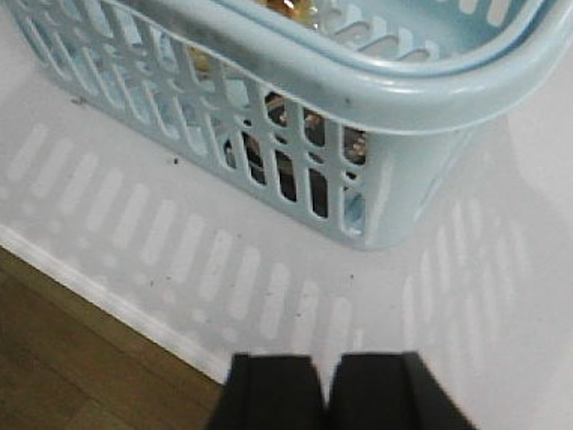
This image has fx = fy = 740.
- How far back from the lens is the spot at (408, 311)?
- 393 mm
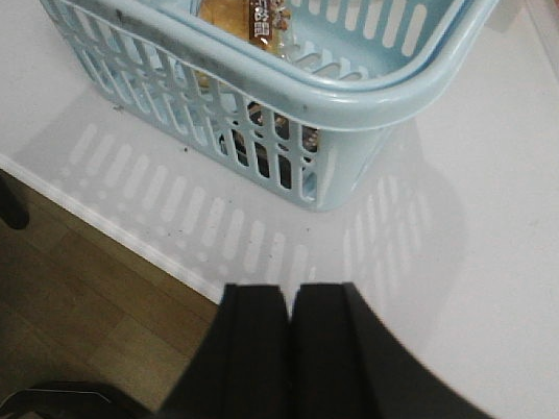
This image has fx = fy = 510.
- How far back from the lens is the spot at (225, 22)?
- 435 mm
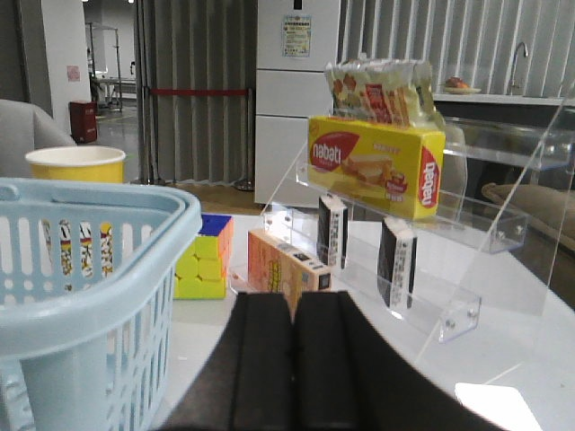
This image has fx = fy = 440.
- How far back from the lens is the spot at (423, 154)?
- 452 mm
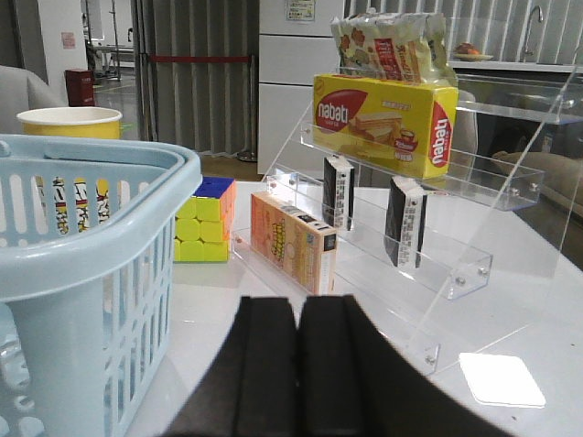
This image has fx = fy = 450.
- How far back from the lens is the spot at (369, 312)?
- 496 mm
